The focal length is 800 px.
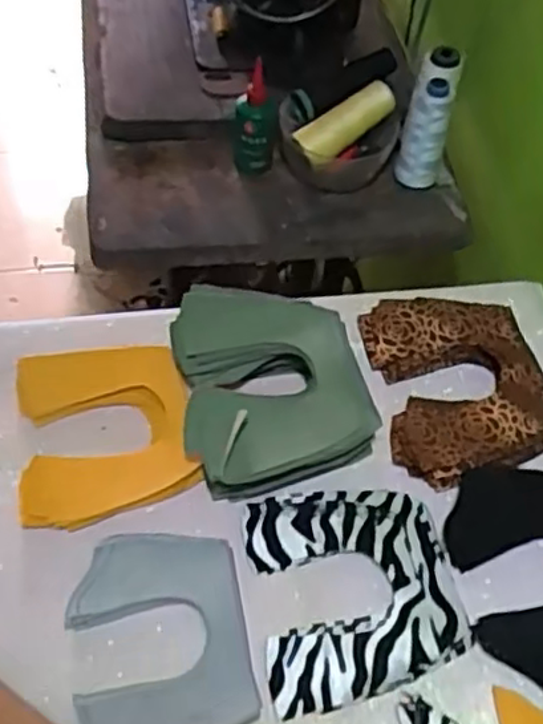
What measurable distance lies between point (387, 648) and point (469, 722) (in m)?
0.074

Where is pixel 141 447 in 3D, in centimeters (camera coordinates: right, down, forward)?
(-10.6, 7.0, 65.1)

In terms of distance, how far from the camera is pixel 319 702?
526mm

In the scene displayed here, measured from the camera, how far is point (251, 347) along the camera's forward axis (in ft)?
2.133

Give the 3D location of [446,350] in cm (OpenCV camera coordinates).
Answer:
(15.2, -1.0, 70.0)

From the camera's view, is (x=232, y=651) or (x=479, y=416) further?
(x=479, y=416)

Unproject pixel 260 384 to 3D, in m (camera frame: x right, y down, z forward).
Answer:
(-0.009, 0.020, 0.688)

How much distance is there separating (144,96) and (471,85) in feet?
1.187

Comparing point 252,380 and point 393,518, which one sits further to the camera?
point 252,380

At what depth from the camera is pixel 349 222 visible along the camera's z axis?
0.839 meters

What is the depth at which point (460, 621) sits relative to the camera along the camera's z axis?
1.862ft

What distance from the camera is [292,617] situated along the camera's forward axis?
1.843 feet

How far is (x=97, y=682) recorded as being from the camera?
0.526 m

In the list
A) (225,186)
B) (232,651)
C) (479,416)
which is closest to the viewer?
(232,651)

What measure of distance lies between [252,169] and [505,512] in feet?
1.454

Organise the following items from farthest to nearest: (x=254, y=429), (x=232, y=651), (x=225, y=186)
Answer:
1. (x=225, y=186)
2. (x=254, y=429)
3. (x=232, y=651)

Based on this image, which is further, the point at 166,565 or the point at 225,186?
the point at 225,186

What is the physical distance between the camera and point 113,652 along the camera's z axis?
539mm

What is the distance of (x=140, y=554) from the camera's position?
1.902ft

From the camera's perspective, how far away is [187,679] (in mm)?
528

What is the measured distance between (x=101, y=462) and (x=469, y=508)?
0.289 metres

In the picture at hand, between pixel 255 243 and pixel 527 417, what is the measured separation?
1.045 ft

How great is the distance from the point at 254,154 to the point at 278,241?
10.1 centimetres
